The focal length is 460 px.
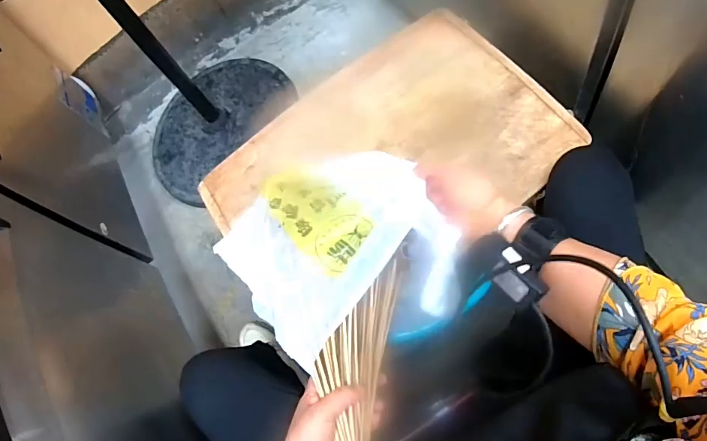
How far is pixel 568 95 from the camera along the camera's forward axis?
65.6 cm

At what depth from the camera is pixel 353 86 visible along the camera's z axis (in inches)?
27.04

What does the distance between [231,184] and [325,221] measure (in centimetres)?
25.7

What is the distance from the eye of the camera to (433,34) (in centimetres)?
68.1

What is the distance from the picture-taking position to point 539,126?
0.59 m

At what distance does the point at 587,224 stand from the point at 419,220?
196 mm

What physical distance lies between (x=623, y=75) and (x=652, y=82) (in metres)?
0.05

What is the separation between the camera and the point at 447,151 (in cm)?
61.8

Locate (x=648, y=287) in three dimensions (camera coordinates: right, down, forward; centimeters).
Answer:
(22.3, 5.0, 29.7)

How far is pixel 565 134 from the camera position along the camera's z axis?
0.58 metres

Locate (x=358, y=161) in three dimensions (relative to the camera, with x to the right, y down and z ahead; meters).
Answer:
(0.006, -0.070, 0.554)

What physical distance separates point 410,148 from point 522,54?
30.8 cm

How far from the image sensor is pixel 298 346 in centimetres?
46.8

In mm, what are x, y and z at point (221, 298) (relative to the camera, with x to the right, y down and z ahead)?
(-319, 183, 1072)

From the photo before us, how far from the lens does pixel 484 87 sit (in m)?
0.63

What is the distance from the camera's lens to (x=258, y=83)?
117.2 centimetres
